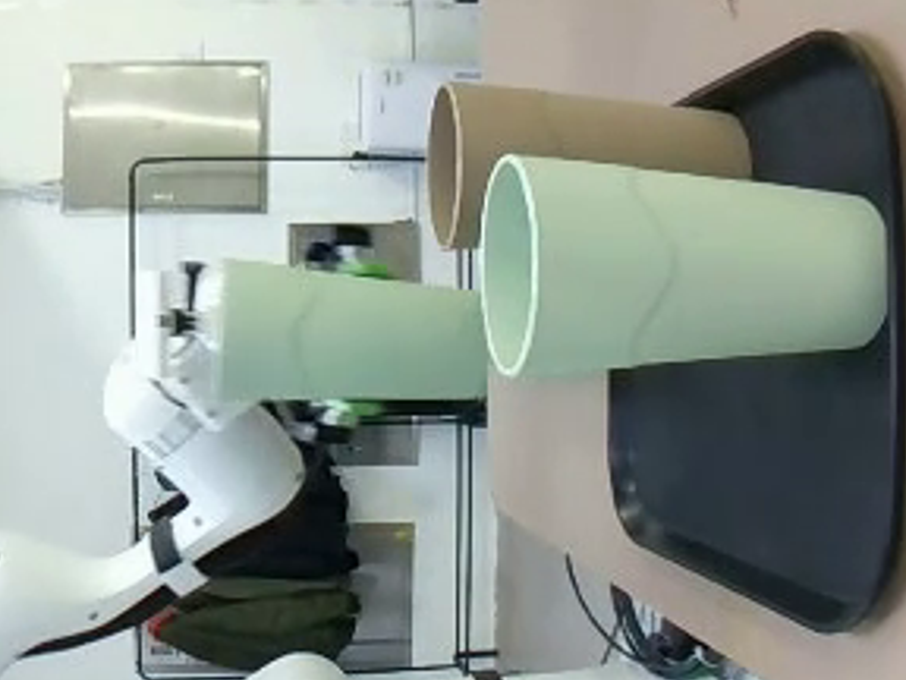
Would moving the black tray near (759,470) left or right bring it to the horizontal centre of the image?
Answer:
Left
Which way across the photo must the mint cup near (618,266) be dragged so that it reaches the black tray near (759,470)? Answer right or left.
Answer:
Right
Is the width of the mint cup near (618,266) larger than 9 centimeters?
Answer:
No
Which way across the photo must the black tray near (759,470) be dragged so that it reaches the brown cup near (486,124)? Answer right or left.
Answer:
Left
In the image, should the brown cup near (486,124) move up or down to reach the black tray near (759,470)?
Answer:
Down
